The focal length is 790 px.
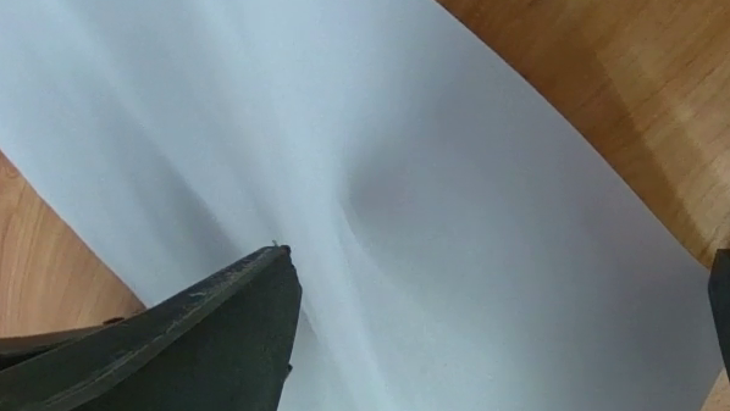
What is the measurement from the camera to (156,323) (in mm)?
111

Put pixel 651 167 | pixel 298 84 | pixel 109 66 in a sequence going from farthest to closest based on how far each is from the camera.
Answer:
pixel 109 66, pixel 298 84, pixel 651 167

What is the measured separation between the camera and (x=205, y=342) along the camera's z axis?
0.366 ft

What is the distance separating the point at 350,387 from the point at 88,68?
0.458 ft

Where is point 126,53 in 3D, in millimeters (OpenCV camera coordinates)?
(-73, -48, 262)

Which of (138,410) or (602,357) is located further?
(602,357)

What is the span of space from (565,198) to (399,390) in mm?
88

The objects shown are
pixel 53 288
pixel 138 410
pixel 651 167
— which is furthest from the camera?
pixel 53 288

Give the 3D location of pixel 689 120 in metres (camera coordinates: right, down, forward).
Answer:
(0.059, -0.015, 0.135)

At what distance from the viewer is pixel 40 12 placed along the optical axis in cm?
28.9

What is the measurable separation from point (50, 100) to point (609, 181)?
0.757 ft

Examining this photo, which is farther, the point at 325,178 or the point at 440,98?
the point at 325,178

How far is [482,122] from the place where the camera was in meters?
0.167

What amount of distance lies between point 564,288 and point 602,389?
0.026m

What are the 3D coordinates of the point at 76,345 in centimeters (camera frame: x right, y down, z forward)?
(-3.5, 1.7, 10.6)

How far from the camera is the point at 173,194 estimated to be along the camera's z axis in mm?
281

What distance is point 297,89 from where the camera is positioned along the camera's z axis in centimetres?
20.3

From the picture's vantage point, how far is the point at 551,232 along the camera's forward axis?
0.167 meters

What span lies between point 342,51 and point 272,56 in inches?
1.02

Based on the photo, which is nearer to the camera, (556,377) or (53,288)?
(556,377)

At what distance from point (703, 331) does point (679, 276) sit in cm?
1.3

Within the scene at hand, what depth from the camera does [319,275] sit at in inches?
9.13

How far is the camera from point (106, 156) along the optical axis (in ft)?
0.992
